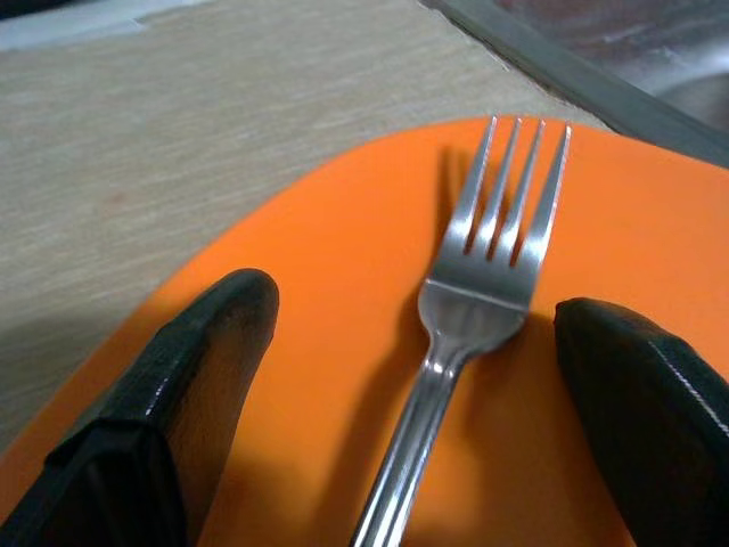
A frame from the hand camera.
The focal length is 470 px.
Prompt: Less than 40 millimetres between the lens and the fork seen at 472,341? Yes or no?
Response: no

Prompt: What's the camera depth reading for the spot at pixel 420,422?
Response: about 88 millimetres

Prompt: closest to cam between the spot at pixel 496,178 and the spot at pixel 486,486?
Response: the spot at pixel 486,486

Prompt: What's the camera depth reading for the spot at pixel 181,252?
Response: about 152 millimetres

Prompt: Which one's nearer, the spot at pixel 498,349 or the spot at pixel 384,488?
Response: the spot at pixel 384,488

